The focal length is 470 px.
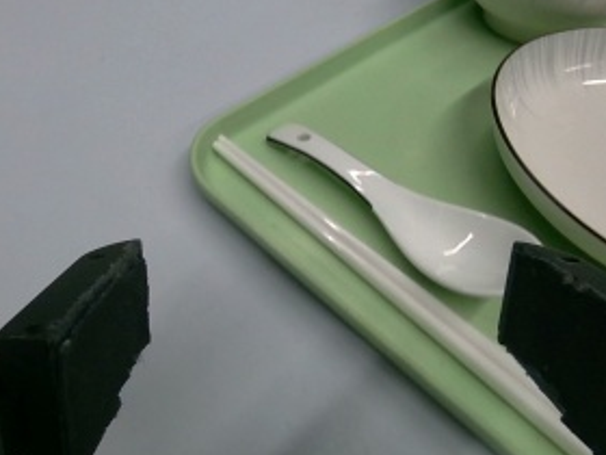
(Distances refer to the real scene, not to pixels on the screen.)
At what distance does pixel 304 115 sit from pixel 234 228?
8.1 cm

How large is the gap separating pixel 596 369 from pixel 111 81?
0.864 feet

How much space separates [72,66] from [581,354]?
0.285 meters

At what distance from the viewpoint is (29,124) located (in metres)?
0.234

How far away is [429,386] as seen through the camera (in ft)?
0.531

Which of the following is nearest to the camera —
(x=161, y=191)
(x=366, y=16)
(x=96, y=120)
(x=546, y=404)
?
(x=546, y=404)

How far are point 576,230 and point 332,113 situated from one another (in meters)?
0.128

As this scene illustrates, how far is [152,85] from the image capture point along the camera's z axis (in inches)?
10.31

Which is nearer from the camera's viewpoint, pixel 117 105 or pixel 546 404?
pixel 546 404

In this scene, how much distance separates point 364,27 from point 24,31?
21.6cm

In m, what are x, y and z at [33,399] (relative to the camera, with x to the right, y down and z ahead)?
(-0.038, 0.024, 0.063)

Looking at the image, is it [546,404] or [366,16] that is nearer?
[546,404]

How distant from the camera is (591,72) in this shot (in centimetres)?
27.5

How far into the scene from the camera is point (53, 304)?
0.070 m

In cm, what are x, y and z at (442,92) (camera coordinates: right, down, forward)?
(7.9, -7.7, 27.3)

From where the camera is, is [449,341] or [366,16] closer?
[449,341]

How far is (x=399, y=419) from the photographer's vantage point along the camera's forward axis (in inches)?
6.25

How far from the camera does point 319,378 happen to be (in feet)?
0.539

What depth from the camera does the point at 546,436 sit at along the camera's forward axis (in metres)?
0.158

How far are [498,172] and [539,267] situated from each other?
0.531 feet

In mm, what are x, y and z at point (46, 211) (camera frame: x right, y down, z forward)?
(-113, -7, 201)

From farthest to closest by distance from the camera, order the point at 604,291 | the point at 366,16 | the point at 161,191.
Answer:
the point at 366,16
the point at 161,191
the point at 604,291

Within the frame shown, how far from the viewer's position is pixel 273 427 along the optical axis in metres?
0.152
